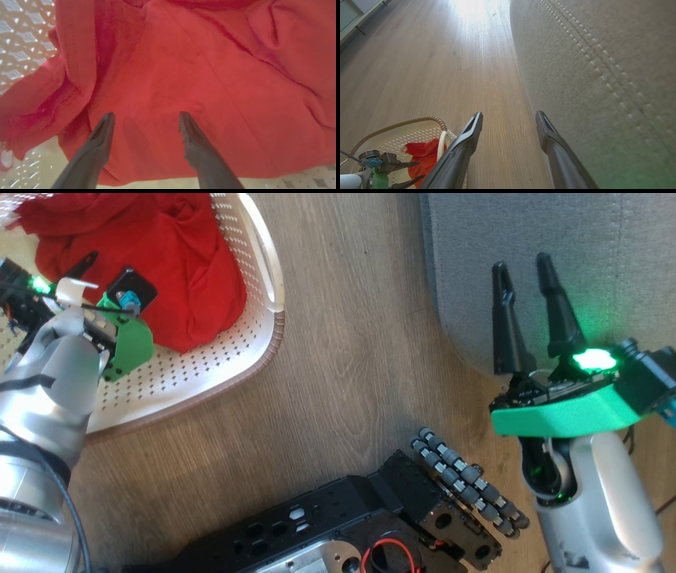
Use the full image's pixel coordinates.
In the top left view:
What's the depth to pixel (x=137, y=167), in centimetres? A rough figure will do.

13 centimetres from the camera.

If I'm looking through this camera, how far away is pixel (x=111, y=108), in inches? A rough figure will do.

5 inches, roughly.

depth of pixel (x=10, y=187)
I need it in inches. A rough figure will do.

4 inches.

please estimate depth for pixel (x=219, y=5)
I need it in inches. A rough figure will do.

Around 5 inches.

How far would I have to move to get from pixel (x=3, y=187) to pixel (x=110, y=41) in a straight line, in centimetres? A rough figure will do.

The distance is about 14 centimetres.

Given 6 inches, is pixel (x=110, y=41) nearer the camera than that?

Yes.

